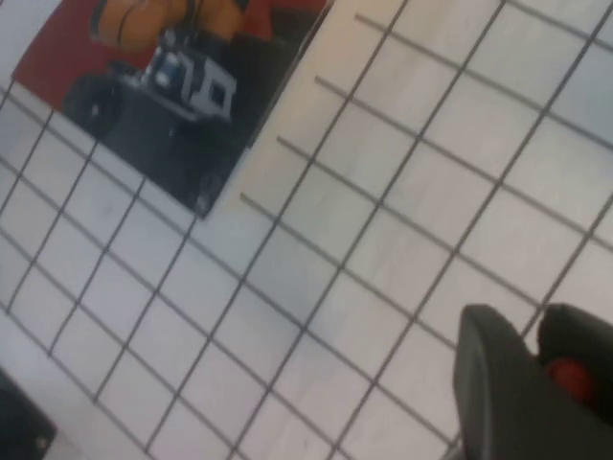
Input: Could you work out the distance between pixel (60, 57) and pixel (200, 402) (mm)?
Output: 231 mm.
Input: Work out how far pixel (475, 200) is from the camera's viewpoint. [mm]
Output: 304 mm.
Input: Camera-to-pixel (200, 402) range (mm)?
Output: 352 mm.
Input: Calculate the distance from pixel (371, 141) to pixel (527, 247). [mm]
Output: 101 mm.
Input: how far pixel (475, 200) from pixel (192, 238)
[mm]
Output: 172 mm.
